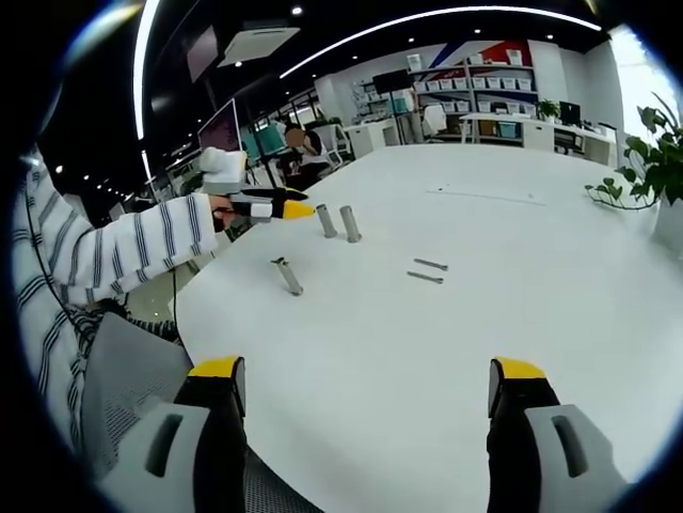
Pixel (366,81) has a depth from the camera of 439 centimeters.
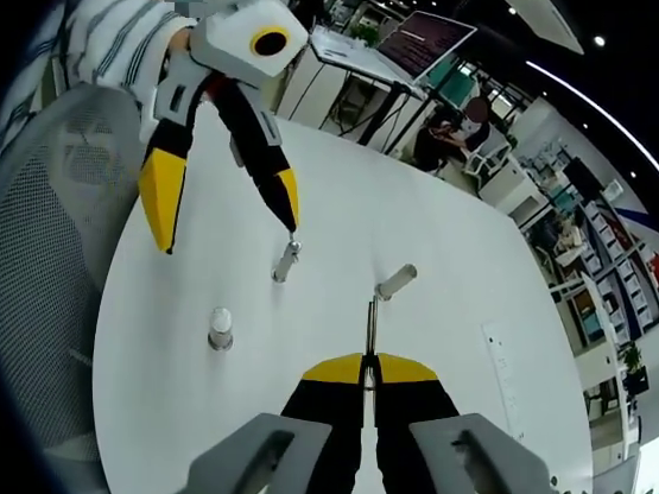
Pixel (412,46) has a depth from the camera of 51 centimeters.
